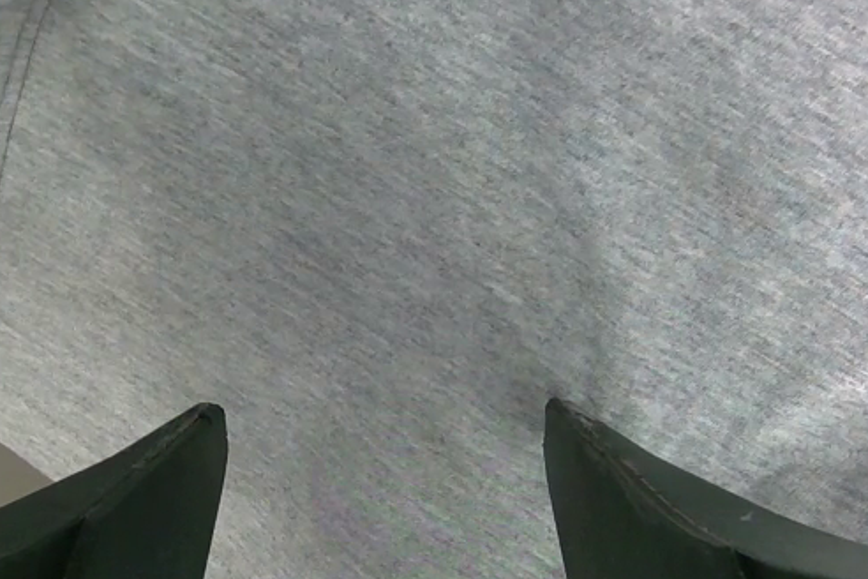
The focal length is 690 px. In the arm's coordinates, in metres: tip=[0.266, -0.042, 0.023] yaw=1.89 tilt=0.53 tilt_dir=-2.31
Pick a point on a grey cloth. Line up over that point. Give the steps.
Grey cloth: at (371, 179)
Spot straight below the gripper: (392, 402)
Gap right in the picture ≈ -0.004 m
Gap up in the picture ≈ 0.050 m
Picture right, in the arm's axes = (cos(yaw), sin(yaw)) = (cos(1.89), sin(1.89)) = (-0.314, 0.949)
Picture up, in the arm's axes = (-sin(yaw), cos(yaw)) = (-0.949, -0.314)
Move = gap right × picture right + gap up × picture up = -0.004 × (-0.314, 0.949) + 0.050 × (-0.949, -0.314) = (-0.046, -0.019) m
Target = tip + move = (0.266, -0.042) + (-0.046, -0.019) = (0.220, -0.061) m
Distance to move = √((-0.046)² + (-0.019)²) = 0.050 m
Lined up before the move (within 0.02 m)? 0.050 ≥ 0.02, so no
